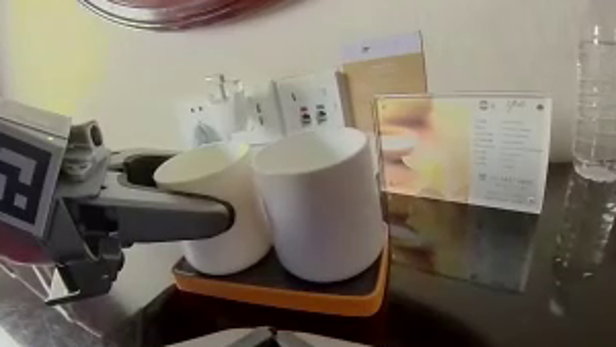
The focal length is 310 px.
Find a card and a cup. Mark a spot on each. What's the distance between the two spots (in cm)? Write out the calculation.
Card: pixel (444, 148), depth ≈ 28.5 cm
Cup: pixel (317, 181), depth ≈ 17.6 cm
Gap across the image ≈ 14.5 cm
Depth gap = 28.5 - 17.6 = 10.9 cm
Straight-line distance = √(gap across the image² + depth gap²) = √(14.5² + 10.9²) = 18.1 cm
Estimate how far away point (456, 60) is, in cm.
32.3
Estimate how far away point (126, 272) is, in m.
0.313
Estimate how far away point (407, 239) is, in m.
0.266
